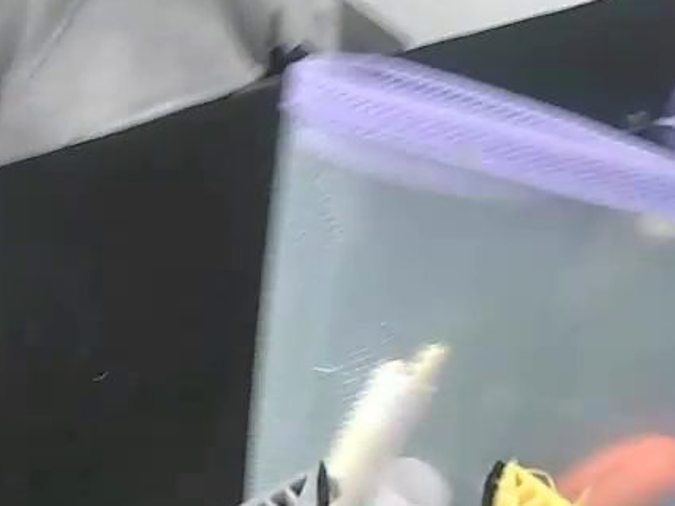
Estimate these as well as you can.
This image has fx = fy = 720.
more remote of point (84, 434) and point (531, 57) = point (531, 57)
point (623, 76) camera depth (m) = 0.535
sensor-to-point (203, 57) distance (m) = 0.662
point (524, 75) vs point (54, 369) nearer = point (54, 369)
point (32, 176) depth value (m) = 0.485
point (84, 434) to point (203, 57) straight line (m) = 0.410
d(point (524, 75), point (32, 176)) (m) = 0.353
